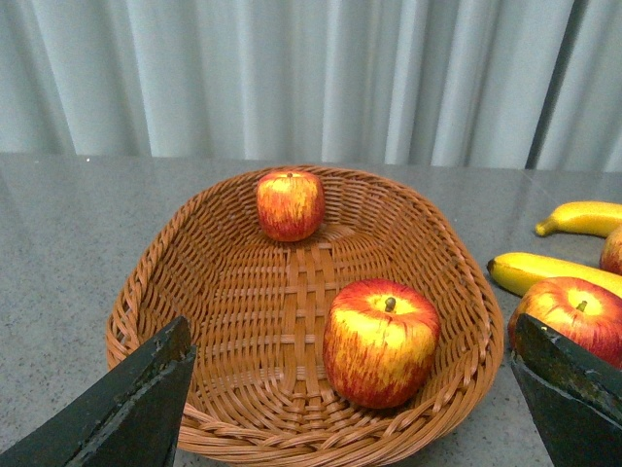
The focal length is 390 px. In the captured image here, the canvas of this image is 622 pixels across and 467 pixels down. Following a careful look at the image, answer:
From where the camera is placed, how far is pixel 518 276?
1.135ft

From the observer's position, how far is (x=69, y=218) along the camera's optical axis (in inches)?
18.49

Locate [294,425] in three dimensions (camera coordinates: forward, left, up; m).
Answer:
(0.226, 0.009, -0.109)

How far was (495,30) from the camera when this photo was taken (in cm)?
58.5

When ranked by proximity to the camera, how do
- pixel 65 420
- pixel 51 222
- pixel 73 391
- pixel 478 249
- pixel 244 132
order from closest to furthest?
pixel 65 420
pixel 73 391
pixel 478 249
pixel 51 222
pixel 244 132

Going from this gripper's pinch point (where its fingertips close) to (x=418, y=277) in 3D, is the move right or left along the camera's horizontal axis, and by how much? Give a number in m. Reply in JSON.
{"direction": "right", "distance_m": 0.080}

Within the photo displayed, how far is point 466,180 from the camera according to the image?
0.608m

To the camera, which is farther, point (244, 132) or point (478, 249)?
point (244, 132)

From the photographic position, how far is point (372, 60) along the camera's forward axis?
0.620 meters

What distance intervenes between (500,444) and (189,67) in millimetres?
636

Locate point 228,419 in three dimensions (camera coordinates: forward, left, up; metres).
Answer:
(0.225, 0.048, -0.105)

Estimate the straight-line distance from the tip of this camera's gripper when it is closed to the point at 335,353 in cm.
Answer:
12.6

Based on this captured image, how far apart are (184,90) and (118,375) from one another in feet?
2.105

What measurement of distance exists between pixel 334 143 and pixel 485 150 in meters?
0.263

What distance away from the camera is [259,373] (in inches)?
10.15

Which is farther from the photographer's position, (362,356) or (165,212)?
(165,212)

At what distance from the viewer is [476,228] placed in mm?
469

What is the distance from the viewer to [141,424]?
0.072 meters

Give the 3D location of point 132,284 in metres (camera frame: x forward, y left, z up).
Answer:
(0.252, 0.116, -0.030)

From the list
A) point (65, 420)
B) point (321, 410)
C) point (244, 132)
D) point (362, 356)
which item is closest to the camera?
point (65, 420)

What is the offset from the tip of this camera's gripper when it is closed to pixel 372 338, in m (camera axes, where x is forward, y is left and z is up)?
(0.101, -0.022, -0.033)

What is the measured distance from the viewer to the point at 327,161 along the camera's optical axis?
0.680 meters

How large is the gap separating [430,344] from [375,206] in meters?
0.221

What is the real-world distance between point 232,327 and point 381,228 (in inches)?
7.38

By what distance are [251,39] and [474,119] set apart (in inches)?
15.16

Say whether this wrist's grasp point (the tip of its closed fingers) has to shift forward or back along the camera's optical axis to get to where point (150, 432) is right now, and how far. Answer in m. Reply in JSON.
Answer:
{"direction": "back", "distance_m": 0.026}

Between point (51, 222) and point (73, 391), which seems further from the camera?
point (51, 222)
